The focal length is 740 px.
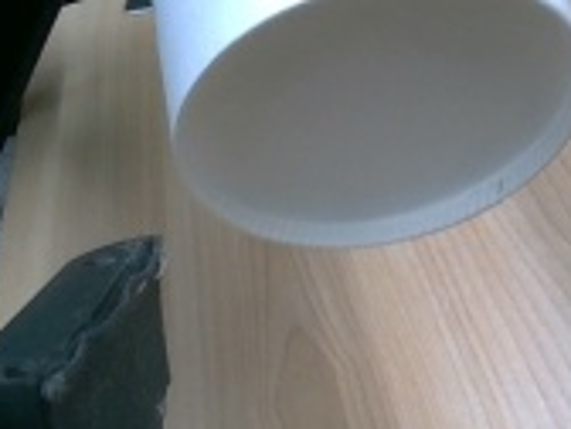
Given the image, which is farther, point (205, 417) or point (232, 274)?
point (232, 274)

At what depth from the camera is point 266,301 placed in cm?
29.0

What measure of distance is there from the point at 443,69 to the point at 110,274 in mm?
49

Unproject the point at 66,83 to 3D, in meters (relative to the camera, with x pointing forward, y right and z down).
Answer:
(0.441, -0.125, -0.075)

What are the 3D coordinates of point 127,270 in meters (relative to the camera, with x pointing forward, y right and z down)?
(0.092, -0.019, 0.007)

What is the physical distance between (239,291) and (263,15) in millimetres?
222

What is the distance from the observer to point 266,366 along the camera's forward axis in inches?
10.56

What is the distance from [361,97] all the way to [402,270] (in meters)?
0.20

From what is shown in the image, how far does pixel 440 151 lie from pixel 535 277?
0.591ft

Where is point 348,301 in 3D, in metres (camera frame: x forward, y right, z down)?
(0.281, 0.025, 0.033)

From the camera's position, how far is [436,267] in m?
0.28

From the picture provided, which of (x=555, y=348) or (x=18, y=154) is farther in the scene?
(x=18, y=154)

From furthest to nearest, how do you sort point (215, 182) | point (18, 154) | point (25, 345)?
point (18, 154) → point (215, 182) → point (25, 345)

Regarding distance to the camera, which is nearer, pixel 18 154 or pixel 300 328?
pixel 300 328

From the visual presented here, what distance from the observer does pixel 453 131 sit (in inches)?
4.10

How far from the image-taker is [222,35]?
0.275 feet

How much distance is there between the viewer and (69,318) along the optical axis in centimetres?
8.0

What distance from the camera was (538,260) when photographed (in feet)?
0.90

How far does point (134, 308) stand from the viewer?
88mm

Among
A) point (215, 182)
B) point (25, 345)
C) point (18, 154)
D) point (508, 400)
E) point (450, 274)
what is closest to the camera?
point (25, 345)

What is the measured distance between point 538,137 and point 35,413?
0.07 meters

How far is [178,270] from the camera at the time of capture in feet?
1.02
